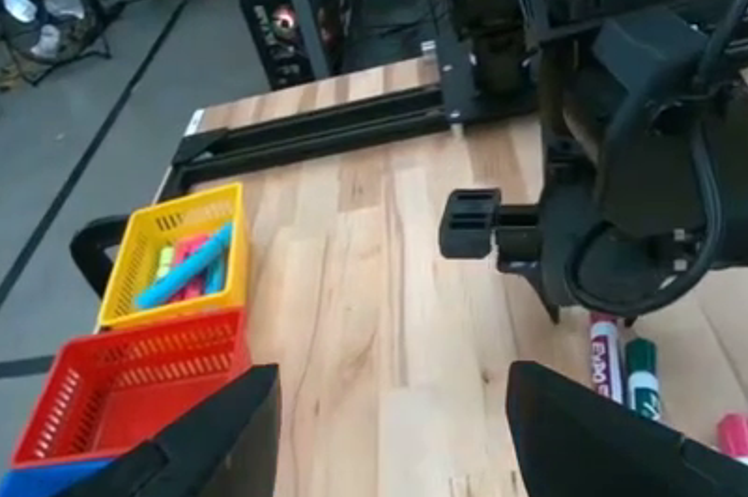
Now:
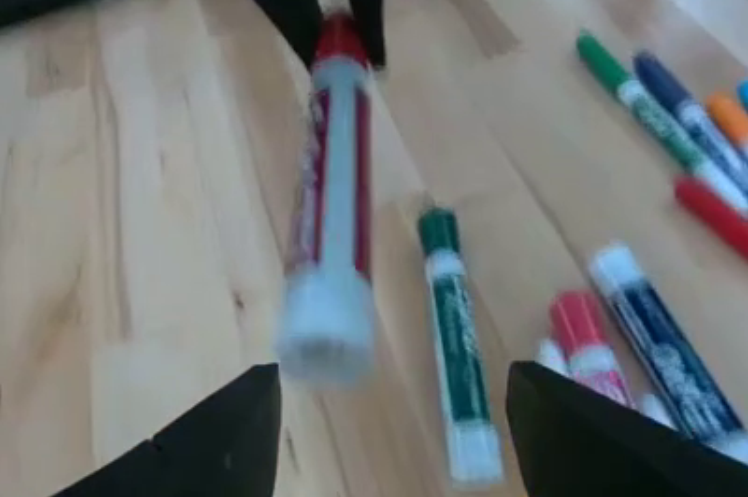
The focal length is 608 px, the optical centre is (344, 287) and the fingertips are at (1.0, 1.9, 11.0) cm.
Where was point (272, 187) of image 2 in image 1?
[515, 304]
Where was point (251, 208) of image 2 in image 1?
[500, 319]
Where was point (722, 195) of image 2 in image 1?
out of view
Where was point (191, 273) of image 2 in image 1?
[452, 352]
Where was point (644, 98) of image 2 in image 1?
out of view
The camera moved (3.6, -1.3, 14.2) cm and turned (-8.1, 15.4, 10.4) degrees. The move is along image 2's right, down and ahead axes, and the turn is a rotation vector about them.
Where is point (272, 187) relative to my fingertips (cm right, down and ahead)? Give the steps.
In image 1: (515, 304)
Lens distortion: small
Without the rotation = (515, 304) rotated by (8.1, -15.4, -10.4) degrees = (341, 203)
Shift in x = 341 − 272 = 69 px
Pixels from centre = 341 − 344 = -3 px
Depth = (focal length × move right − pixels from centre × move ahead) / shift = (608 × 3.6 − (-3) × 14.2) / 69 = (2188.8 − (-42.6)) / 69 = 2231.4 / 69 = 32.3 cm
Right of the camera = (x − centre x) × depth / focal length = (272 − 344) × 32.3 / 608 = -3.8 cm
Down from the camera = (y − centre y) × depth / focal length = (187 − 287) × 32.3 / 608 = -5.3 cm
From the fingertips = (right, down, depth) − fingertips = (-3.8, -5.3, 32.3) − (1.0, 1.9, 11.0) = (-4.8, -7.2, 21.3) cm
Would closing now pinch that exact spot? no
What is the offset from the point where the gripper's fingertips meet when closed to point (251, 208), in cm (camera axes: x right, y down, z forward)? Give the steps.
In image 1: (500, 319)
Lens distortion: small
Without the rotation = (500, 319) rotated by (8.1, -15.4, -10.4) degrees = (330, 220)
Shift in x = 330 − 251 = 79 px
Pixels from centre = 330 − 344 = -14 px
Depth = (focal length × move right − pixels from centre × move ahead) / shift = (608 × 3.6 − (-14) × 14.2) / 79 = (2188.8 − (-198.8)) / 79 = 2387.6 / 79 = 30.2 cm
Right of the camera = (x − centre x) × depth / focal length = (251 − 344) × 30.2 / 608 = -4.6 cm
Down from the camera = (y − centre y) × depth / focal length = (208 − 287) × 30.2 / 608 = -3.9 cm
From the fingertips = (right, down, depth) − fingertips = (-4.6, -3.9, 30.2) − (1.0, 1.9, 11.0) = (-5.6, -5.8, 19.2) cm
Would closing now pinch that exact spot? no
